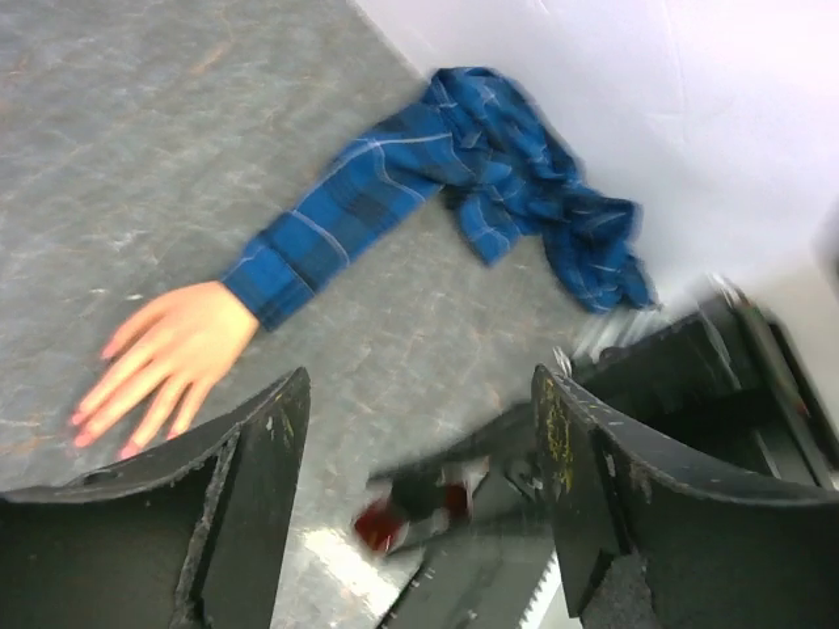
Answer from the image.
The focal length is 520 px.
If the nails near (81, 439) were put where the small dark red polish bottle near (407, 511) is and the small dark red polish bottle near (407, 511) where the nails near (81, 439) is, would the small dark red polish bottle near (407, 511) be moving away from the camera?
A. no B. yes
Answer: B. yes
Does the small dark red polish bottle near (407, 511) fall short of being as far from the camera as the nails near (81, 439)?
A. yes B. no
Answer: A. yes
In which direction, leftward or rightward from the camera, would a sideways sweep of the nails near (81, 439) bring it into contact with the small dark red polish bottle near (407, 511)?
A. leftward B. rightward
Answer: B. rightward
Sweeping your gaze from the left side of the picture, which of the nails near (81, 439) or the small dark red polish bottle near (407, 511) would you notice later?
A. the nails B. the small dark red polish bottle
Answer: B. the small dark red polish bottle
